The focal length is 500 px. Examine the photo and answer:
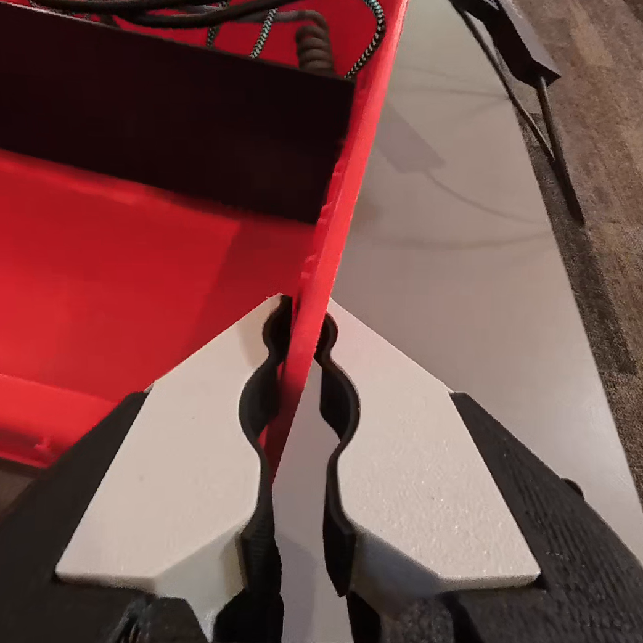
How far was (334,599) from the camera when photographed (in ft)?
0.54

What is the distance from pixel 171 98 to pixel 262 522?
0.605 feet

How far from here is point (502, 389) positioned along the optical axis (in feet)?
0.73

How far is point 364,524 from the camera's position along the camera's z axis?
0.229 feet

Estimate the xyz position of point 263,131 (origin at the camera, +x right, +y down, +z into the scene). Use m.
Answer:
(-0.024, -0.077, 0.206)

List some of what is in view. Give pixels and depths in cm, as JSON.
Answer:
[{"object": "black hub", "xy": [520, 43], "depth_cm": 25.3}]

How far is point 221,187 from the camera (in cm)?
23.8

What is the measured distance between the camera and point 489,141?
13.09 inches

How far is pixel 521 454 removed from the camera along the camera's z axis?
0.272 ft

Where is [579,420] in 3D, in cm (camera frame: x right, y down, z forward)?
(11.1, 4.4, 21.8)

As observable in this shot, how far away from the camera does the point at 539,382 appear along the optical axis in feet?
0.75

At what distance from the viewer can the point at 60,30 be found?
0.19 metres
